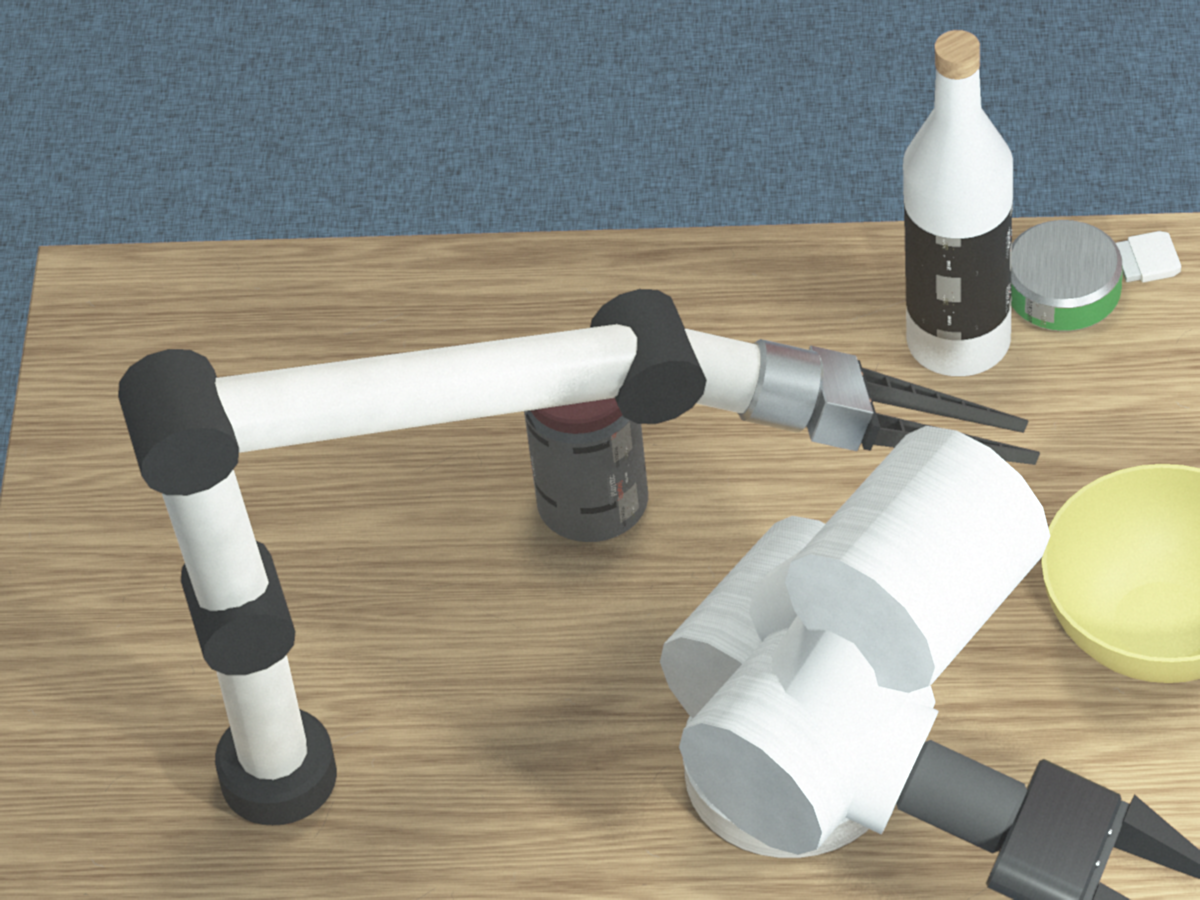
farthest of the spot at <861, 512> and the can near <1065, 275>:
can near <1065, 275>
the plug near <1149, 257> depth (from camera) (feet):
10
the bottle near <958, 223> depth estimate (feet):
9
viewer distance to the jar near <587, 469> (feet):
9
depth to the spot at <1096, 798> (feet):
8
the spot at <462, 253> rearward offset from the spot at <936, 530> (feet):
2
